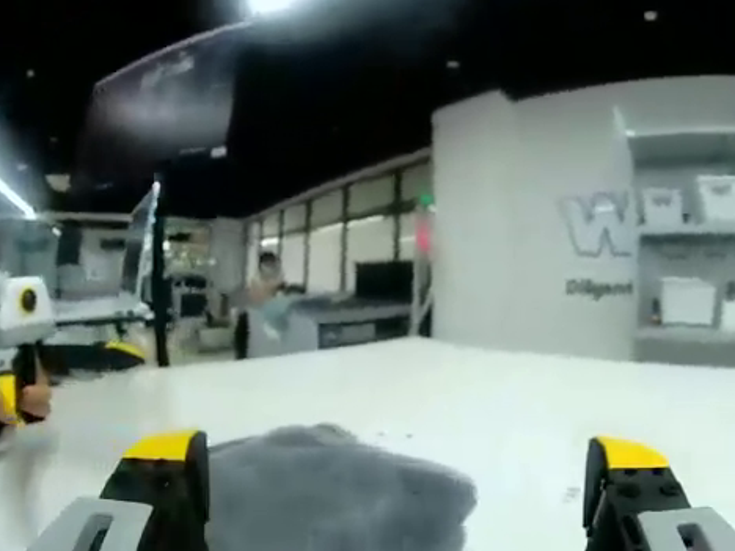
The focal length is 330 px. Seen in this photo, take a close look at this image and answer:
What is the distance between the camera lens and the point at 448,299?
275.5cm

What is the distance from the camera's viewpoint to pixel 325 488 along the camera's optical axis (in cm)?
18.1

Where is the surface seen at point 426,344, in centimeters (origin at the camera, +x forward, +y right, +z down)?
(98.4, 17.7, 20.9)

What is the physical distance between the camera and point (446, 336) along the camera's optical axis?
9.039ft

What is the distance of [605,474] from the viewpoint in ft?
0.217

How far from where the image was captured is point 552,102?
7.351ft

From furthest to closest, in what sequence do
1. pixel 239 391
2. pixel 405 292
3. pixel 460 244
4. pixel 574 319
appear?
pixel 405 292 > pixel 460 244 > pixel 574 319 > pixel 239 391

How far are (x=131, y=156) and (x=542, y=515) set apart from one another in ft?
3.073

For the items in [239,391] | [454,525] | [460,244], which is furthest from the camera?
[460,244]

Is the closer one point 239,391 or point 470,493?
point 470,493

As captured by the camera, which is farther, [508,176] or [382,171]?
[382,171]

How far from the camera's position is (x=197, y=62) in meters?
0.573

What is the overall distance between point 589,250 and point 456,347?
1.825 metres

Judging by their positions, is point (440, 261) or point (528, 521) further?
point (440, 261)

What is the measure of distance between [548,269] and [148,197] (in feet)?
8.301

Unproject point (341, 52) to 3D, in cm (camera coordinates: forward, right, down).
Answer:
(226.4, -23.6, -180.4)

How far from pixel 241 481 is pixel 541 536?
0.222m

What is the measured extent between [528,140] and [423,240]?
127.1 cm

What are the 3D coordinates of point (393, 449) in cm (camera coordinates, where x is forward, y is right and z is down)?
(33.8, 2.7, 19.5)

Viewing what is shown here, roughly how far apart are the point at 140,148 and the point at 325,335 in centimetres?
184.3

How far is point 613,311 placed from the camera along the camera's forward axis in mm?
1930

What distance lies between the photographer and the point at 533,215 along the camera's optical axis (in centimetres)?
239.4

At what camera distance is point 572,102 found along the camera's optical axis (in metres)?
2.117
